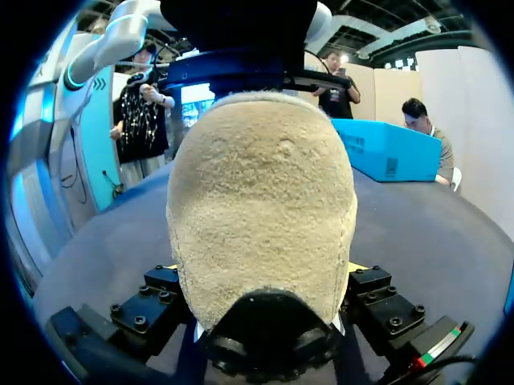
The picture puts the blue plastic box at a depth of 312 mm.
